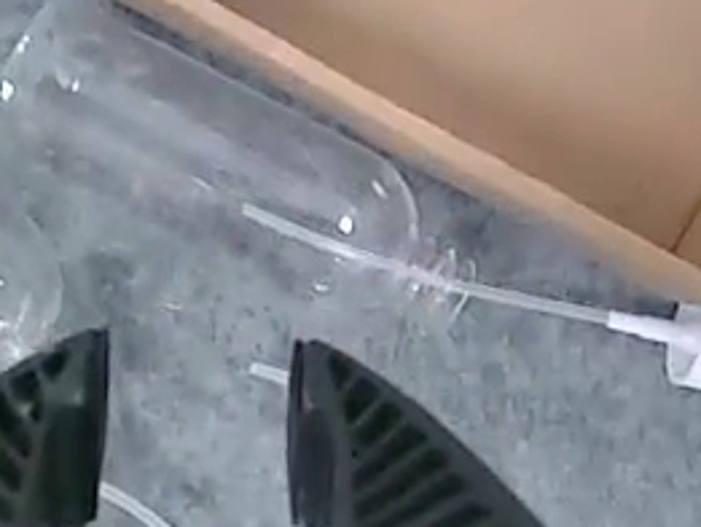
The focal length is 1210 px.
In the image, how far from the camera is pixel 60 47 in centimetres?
29.4

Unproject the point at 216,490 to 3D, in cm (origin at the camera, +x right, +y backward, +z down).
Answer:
(-3.3, -29.6, 5.5)

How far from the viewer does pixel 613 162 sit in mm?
300

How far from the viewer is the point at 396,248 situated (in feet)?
0.981

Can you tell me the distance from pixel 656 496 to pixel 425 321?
68mm

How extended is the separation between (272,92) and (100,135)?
0.044m

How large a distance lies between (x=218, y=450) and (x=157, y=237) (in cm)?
5.4

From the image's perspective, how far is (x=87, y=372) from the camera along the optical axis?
0.415 feet

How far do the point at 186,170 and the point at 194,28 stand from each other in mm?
49

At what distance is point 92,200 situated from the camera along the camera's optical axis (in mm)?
295

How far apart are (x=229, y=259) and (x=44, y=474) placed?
18.4 centimetres

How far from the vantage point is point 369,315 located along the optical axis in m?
0.298

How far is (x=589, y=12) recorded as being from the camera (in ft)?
0.984

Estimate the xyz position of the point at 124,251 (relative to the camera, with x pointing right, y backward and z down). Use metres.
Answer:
(-0.056, -0.295, -0.003)

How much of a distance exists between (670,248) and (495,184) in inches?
3.05

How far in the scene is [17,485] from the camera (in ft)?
0.360

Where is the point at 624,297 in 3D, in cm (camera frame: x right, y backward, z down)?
(6.6, -30.1, 0.8)

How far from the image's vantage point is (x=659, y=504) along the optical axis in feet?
0.988
